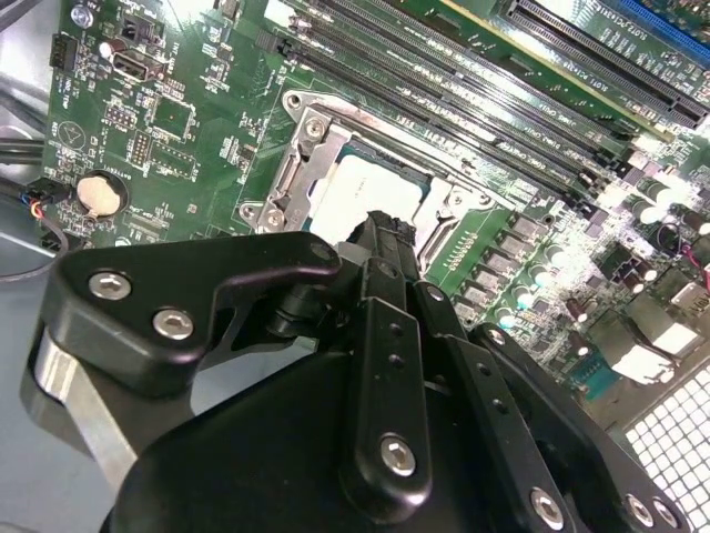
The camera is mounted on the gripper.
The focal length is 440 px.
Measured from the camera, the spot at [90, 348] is 6.6cm away.
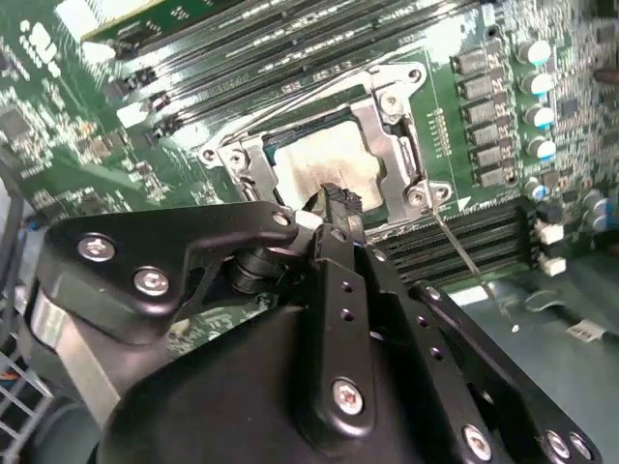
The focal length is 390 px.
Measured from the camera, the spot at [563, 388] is 15.6cm away.
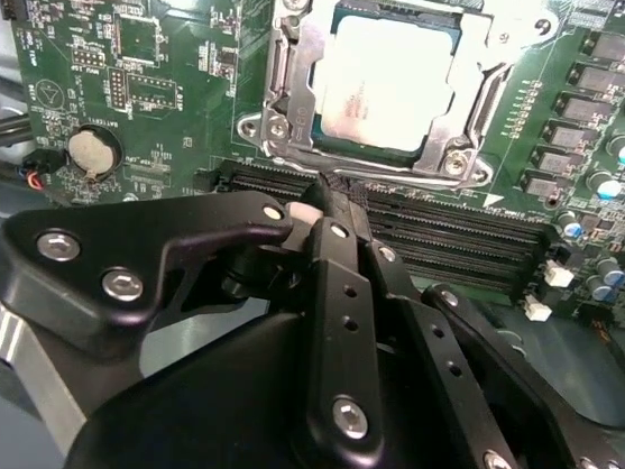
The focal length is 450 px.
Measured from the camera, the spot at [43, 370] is 6.5cm away.
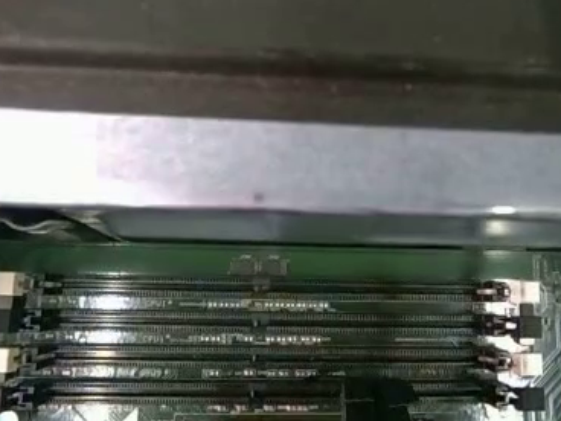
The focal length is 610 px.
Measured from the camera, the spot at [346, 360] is 18.7cm away.
